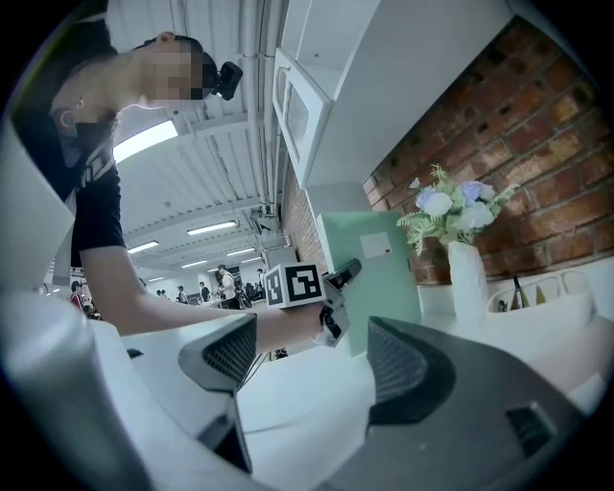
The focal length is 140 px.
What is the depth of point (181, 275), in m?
3.403
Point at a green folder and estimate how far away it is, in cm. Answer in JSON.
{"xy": [385, 291], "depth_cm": 31.1}
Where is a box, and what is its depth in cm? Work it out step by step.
Location: (293, 284)
Edges: (289, 263), (296, 305)
Size in pixels = sqrt((296 - 289)^2 + (305 - 263)^2) = 43 px
Actual size: about 6.1 cm
Distance = focal length * actual size / size in pixels = 140 * 6.1 / 43 = 19.9 cm
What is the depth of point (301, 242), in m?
2.125
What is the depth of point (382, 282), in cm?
31.3
